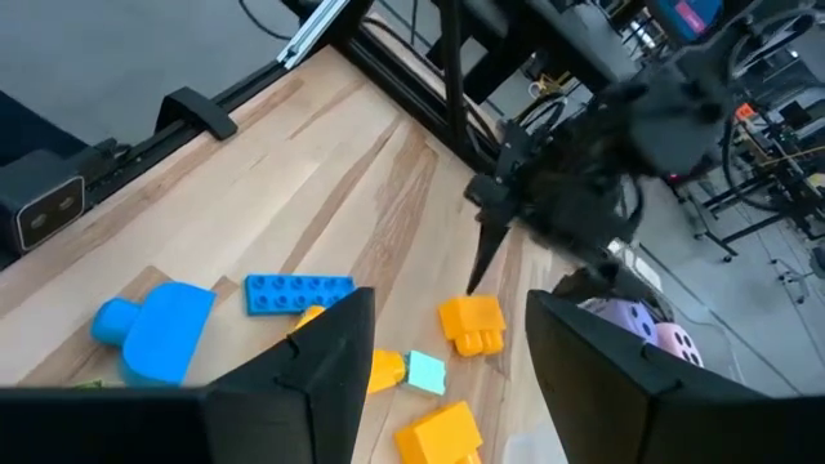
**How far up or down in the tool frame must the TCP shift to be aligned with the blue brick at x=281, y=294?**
Down 109 millimeters

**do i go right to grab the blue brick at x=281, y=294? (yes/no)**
No

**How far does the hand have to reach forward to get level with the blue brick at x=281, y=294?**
203 millimeters

